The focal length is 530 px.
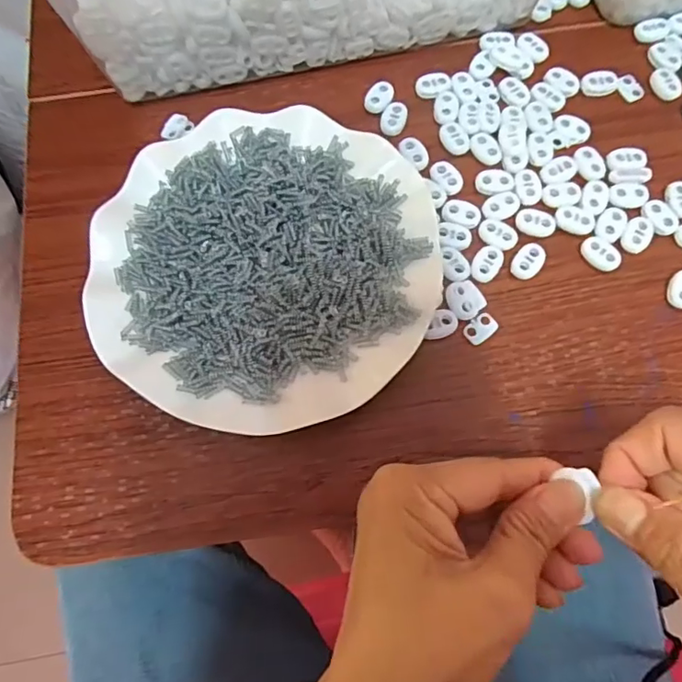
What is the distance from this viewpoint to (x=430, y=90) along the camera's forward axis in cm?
33.8

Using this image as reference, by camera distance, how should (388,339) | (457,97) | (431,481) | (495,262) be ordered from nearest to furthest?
1. (431,481)
2. (388,339)
3. (495,262)
4. (457,97)

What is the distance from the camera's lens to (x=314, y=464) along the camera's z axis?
0.27 m

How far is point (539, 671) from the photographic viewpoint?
0.35m

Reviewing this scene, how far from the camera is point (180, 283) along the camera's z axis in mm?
289

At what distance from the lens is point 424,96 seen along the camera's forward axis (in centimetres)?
33.7

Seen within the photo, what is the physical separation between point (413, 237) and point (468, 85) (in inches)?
4.87

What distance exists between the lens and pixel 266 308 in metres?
0.29

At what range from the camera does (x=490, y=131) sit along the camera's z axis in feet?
1.07

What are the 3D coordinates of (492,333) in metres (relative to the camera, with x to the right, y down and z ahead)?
(0.084, -0.004, 0.293)

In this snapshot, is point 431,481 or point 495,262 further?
point 495,262

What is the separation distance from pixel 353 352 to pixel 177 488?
0.12m

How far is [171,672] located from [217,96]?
38.2 centimetres

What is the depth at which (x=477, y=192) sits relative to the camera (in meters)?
0.32

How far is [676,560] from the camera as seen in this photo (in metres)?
0.18

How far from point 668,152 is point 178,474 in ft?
1.12

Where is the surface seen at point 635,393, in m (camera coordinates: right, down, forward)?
(0.158, 0.028, 0.284)

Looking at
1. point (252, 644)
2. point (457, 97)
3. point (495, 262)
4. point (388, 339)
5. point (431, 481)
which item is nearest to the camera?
point (431, 481)

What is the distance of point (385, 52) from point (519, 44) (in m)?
0.09

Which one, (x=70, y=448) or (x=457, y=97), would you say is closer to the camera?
(x=70, y=448)

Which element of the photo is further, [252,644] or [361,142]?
[252,644]

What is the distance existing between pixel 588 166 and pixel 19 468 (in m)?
0.36

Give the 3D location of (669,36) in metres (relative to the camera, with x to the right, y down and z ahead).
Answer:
(0.213, -0.198, 0.345)
